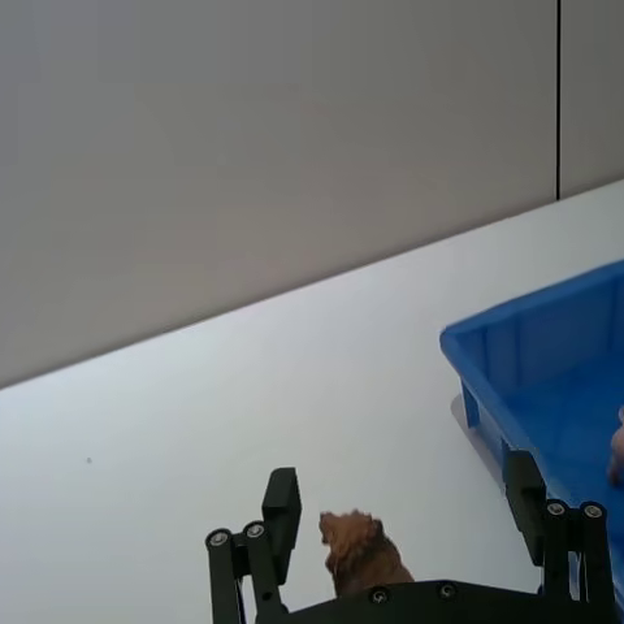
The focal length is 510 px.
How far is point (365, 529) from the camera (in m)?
0.217
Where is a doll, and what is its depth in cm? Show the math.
Position in the image: (364, 553)
Endpoints: (327, 556), (392, 541)
Apparent span = sqrt((392 - 327)^2 + (556 - 541)^2) = 67 px
Real span ≈ 2.9 cm
Distance from the camera = focal length * real span / apparent span = 510 * 2.9 / 67 = 22.1 cm
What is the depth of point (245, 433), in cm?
37.2
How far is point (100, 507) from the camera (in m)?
0.338
